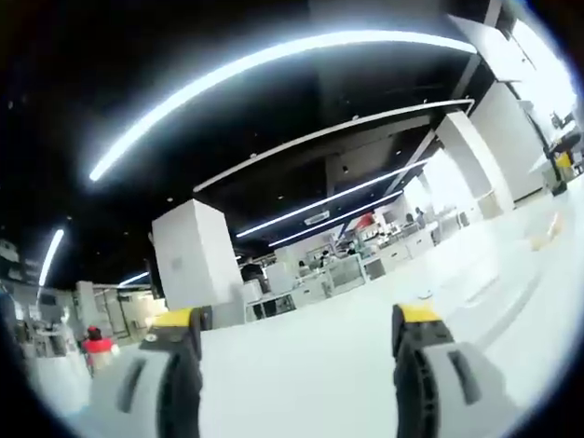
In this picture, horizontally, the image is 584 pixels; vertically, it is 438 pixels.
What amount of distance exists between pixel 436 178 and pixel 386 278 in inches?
206.75

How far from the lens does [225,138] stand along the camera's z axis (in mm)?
2384

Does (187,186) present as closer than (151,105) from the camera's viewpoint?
No

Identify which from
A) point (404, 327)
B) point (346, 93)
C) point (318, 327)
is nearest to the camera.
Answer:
point (404, 327)

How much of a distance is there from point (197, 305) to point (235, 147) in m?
2.368

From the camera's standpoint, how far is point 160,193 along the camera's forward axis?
2673 mm

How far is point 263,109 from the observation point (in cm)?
220.0

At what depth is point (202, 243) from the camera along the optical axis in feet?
9.050

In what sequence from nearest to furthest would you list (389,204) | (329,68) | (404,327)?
1. (404,327)
2. (329,68)
3. (389,204)

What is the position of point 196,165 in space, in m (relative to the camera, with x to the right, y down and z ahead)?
(-1.407, -0.784, 2.568)

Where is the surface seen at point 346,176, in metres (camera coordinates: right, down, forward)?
(1.296, -1.019, 4.534)

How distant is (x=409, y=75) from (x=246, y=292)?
4217 millimetres

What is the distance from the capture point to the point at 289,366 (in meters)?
0.336

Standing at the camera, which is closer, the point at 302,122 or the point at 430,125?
the point at 302,122

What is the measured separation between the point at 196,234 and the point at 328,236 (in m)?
3.014

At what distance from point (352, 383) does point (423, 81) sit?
159.54 inches

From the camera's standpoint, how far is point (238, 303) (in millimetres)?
1431

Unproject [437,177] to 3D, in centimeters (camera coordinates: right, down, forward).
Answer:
(408.1, -116.8, 433.7)

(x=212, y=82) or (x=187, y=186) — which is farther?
(x=187, y=186)

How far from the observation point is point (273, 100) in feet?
6.970

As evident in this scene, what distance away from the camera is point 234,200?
149.14 inches

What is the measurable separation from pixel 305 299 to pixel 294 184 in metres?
2.514

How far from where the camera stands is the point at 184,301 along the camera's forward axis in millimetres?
2540
